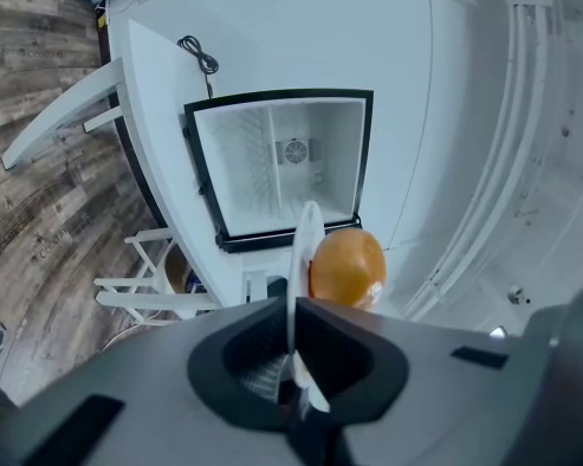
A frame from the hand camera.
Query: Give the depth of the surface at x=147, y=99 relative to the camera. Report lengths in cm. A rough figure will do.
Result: 21 cm.
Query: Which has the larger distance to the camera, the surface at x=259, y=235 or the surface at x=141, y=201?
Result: The surface at x=141, y=201.
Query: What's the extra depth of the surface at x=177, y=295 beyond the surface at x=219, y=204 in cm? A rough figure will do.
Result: 17 cm.
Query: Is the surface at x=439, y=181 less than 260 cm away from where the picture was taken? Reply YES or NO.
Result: YES.
